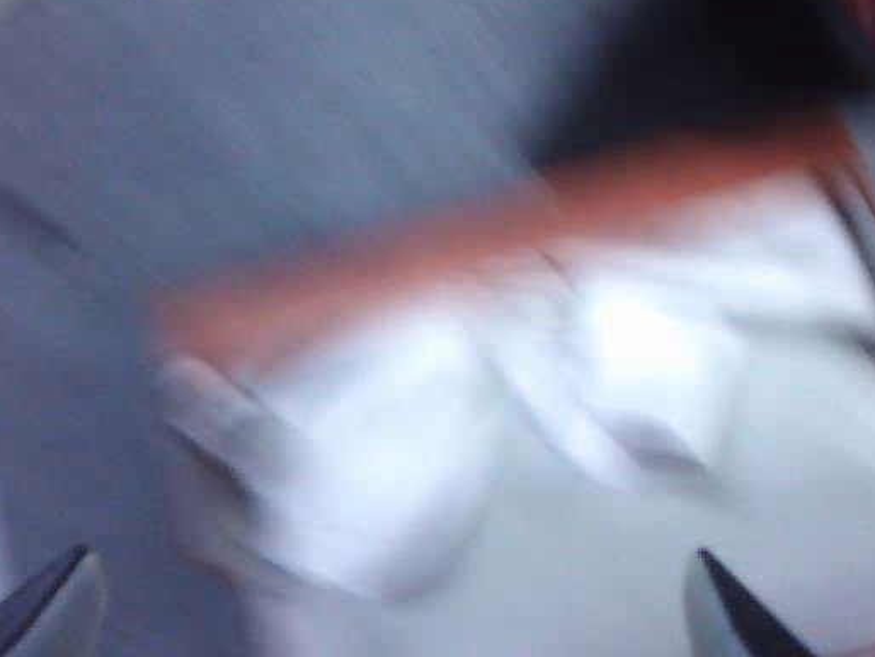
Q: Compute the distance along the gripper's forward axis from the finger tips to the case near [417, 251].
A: Still 8.7 cm.
